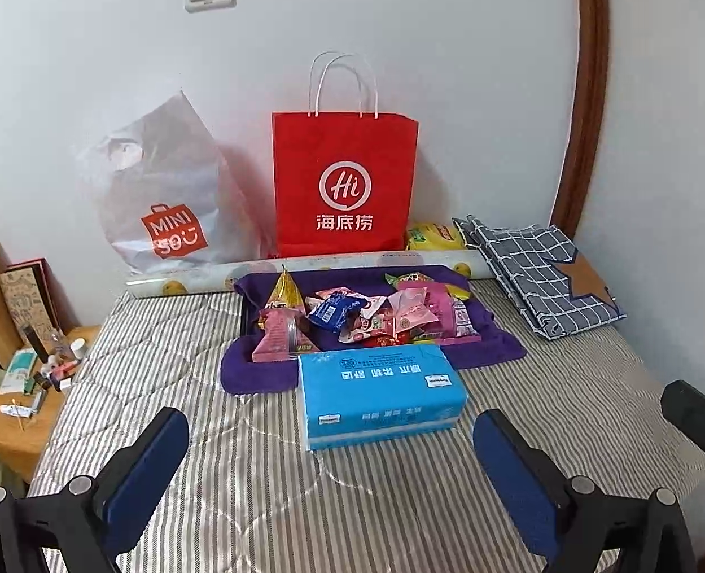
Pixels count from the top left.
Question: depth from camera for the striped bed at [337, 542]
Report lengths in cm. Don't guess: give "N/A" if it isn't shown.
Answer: 22 cm, roughly.

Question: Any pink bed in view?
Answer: No.

